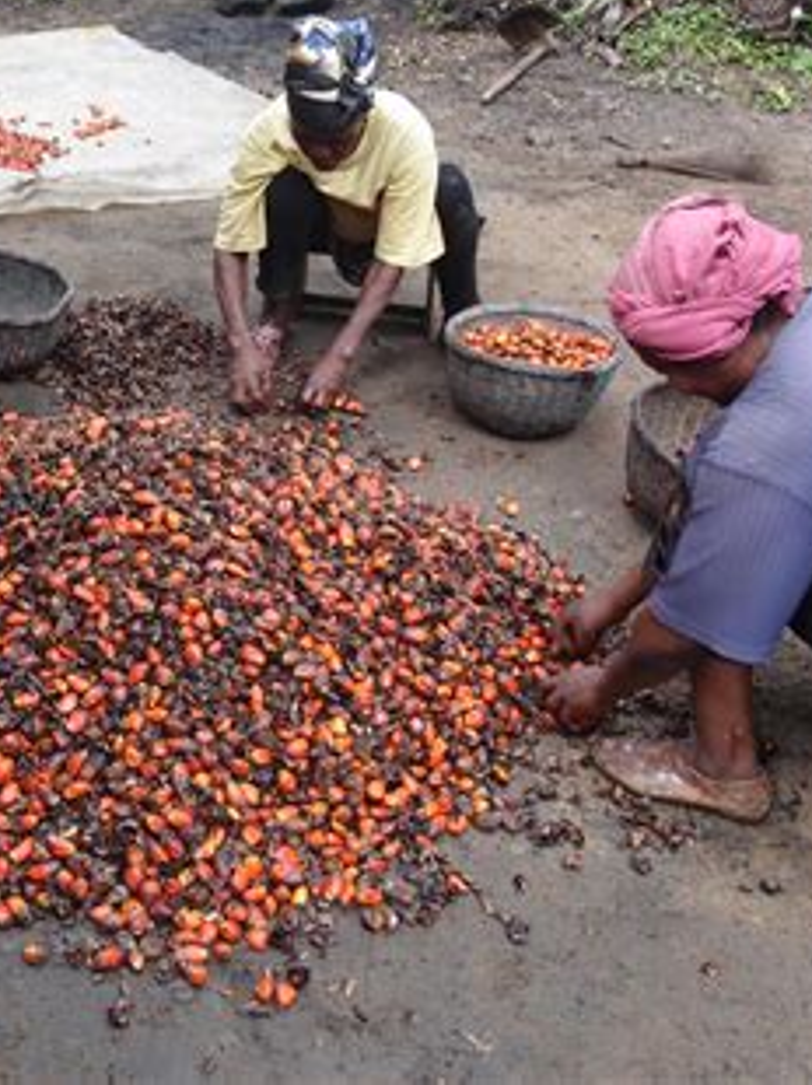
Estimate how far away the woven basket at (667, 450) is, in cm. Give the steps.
Edges: (702, 398), (641, 522)
Physical size ≈ 34.9 cm
Size in pixels = √((702 - 641)² + (522 - 398)²) = 138 px
Focal length ≈ 1370 px
Depth = focal length · physical size / size in pixels = 1370 · 34.9 / 138 = 346.5 cm
